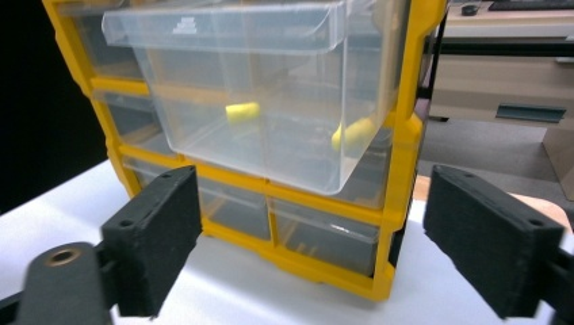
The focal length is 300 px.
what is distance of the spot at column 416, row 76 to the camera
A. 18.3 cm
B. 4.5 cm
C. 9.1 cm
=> A
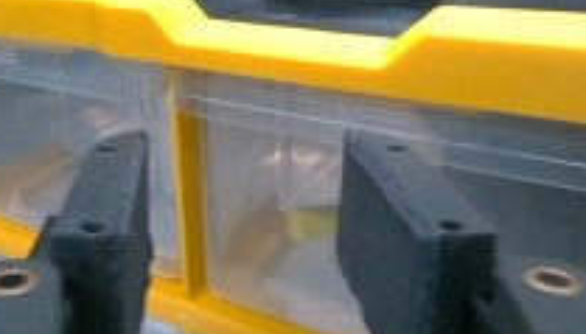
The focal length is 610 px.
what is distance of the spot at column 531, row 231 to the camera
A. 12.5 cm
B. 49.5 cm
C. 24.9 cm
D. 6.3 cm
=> A
